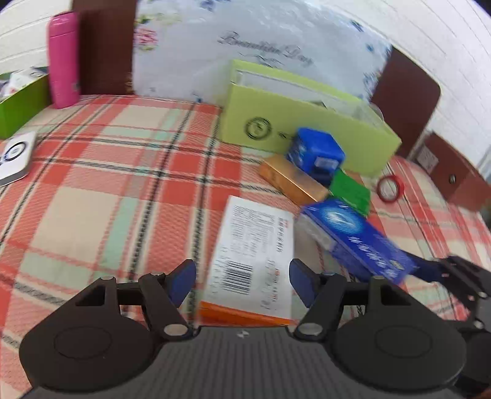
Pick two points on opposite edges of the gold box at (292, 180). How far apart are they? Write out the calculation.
True size ~ 3.6 cm
Opposite edges: (283, 194), (301, 170)
Size in the image = sqrt((301 - 283)**2 + (194 - 170)**2) = 30 px
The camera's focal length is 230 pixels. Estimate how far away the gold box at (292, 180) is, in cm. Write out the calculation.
Distance from the camera = focal length * true size / size in the image = 230 * 3.6 / 30 = 27.6 cm
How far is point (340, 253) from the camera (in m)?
0.164
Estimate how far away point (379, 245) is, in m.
0.158
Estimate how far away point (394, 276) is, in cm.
13.5
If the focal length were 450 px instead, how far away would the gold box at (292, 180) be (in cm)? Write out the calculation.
Distance from the camera = focal length * true size / size in the image = 450 * 3.6 / 30 = 54.0 cm
